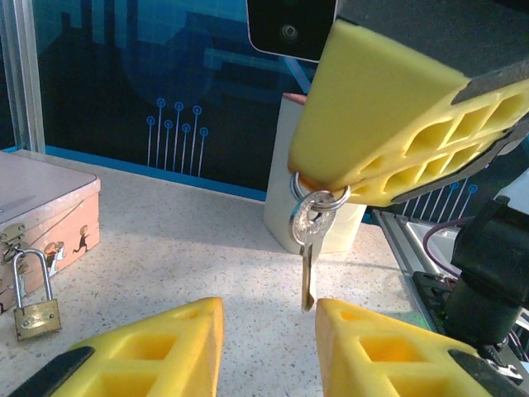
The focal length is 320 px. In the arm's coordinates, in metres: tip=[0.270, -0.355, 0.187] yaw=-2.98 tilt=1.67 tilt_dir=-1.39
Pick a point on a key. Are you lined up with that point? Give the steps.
Key: pixel (309, 227)
Going straight down, the gripper lands at: (268, 316)
Gap right in the image ≈ 0.007 m
Gap up in the image ≈ 0.004 m
Image right, in the arm's axes = (cos(yaw), sin(yaw)) = (cos(-2.98), sin(-2.98)) = (-0.987, -0.161)
Image up, in the arm's axes = (-sin(yaw), cos(yaw)) = (0.161, -0.987)
Move = gap right * image right + gap up * image up = 0.007 * (-0.987, -0.161) + 0.004 * (0.161, -0.987) = (-0.006, -0.005) m
New position = tip + move = (0.270, -0.355) + (-0.006, -0.005) = (0.264, -0.360) m
Length of the move = sqrt((-0.006)^2 + (-0.005)^2) = 0.008 m
Lined up (within 0.02 m)? 0.008 < 0.02, so yes
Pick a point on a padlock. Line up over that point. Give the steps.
Padlock: pixel (37, 318)
Going straight down, the gripper lands at: (268, 316)
Gap right in the image ≈ -0.167 m
Gap up in the image ≈ 0.129 m
Image right, in the arm's axes = (cos(yaw), sin(yaw)) = (cos(-2.98), sin(-2.98)) = (-0.987, -0.161)
Image up, in the arm's axes = (-sin(yaw), cos(yaw)) = (0.161, -0.987)
Move = gap right * image right + gap up * image up = -0.167 * (-0.987, -0.161) + 0.129 * (0.161, -0.987) = (0.186, -0.100) m
New position = tip + move = (0.270, -0.355) + (0.186, -0.100) = (0.456, -0.455) m
Length of the move = sqrt(0.186^2 + (-0.100)^2) = 0.211 m
Lined up to begin with (within 0.02 m)? 0.211 >= 0.02, so no
